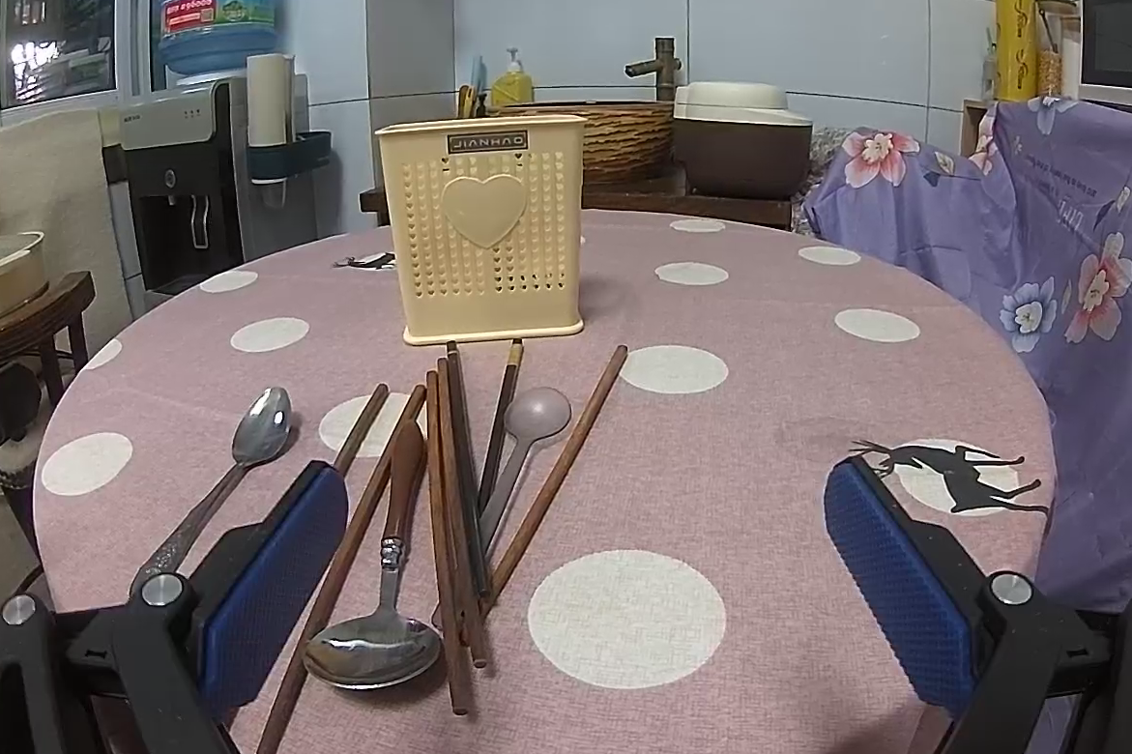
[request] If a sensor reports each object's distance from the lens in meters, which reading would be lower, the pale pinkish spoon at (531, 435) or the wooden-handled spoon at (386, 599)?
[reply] the wooden-handled spoon
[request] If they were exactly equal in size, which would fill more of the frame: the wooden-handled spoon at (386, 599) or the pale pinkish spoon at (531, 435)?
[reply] the wooden-handled spoon
